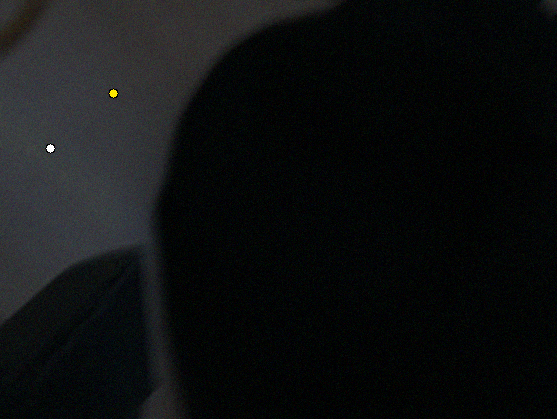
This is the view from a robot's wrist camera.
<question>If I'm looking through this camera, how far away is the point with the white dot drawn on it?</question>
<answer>Its depth is about 9 in.</answer>
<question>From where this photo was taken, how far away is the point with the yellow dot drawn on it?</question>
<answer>About 10 in from the camera.</answer>
